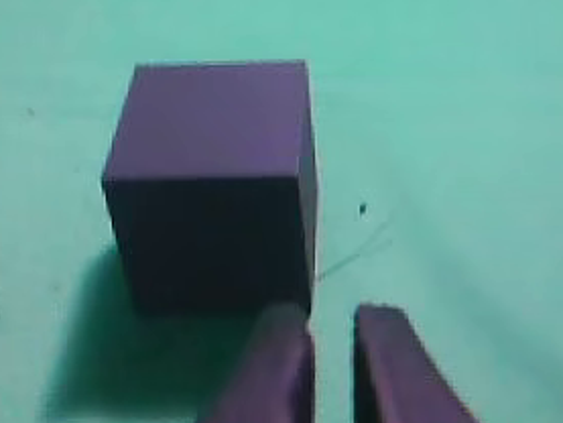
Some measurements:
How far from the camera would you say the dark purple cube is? 10.5 inches
